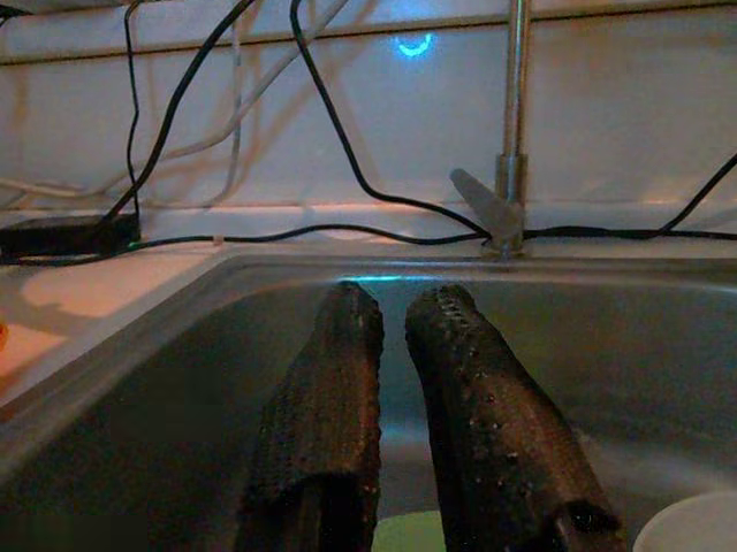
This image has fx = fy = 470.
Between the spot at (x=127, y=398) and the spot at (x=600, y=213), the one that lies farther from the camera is the spot at (x=600, y=213).
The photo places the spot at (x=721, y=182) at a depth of 40.1 cm.
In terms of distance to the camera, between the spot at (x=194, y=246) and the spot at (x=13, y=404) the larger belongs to the spot at (x=194, y=246).
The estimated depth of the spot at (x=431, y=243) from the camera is 43.9 cm.
